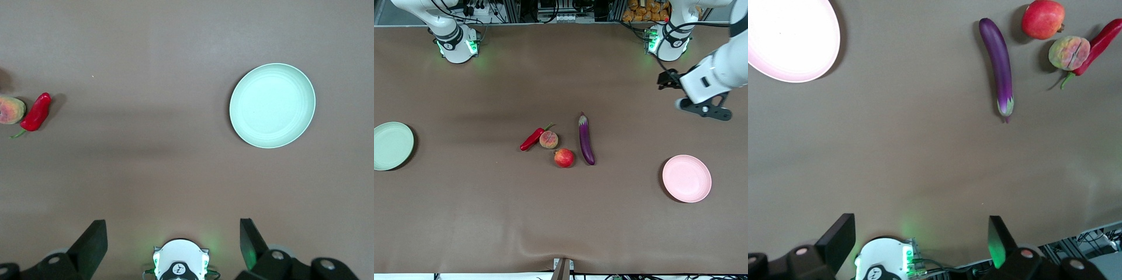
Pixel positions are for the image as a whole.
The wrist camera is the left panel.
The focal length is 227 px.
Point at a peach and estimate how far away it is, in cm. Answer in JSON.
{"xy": [11, 109], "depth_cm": 58.0}
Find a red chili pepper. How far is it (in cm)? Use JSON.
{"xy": [37, 112], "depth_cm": 60.1}
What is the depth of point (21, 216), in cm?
74.0
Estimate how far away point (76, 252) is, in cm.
11.3
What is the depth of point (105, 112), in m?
0.63
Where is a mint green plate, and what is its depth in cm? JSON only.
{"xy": [273, 105], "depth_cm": 60.6}
